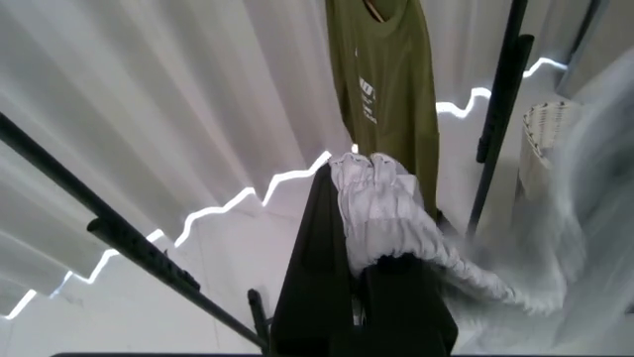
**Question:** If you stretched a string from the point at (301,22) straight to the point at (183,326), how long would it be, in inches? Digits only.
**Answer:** 43.1

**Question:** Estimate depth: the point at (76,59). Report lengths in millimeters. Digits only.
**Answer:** 844

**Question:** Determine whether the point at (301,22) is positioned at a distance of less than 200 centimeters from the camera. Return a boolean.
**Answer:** True

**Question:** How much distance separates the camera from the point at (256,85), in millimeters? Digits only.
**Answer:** 1103

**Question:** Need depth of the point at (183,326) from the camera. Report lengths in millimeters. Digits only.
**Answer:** 1107

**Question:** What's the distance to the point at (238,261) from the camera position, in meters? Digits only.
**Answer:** 1.228

